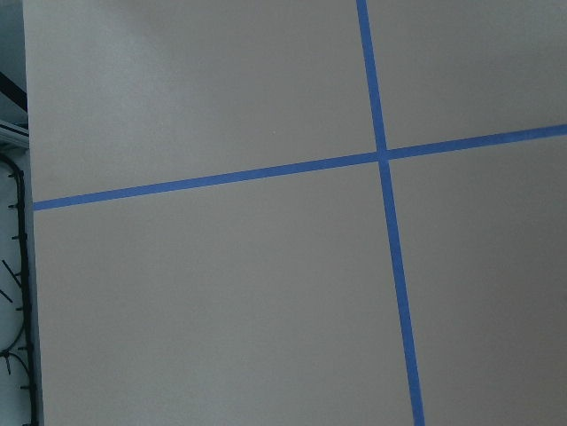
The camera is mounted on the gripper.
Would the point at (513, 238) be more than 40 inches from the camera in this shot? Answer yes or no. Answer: No.
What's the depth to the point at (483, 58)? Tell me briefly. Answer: The point at (483, 58) sits 0.400 metres from the camera.
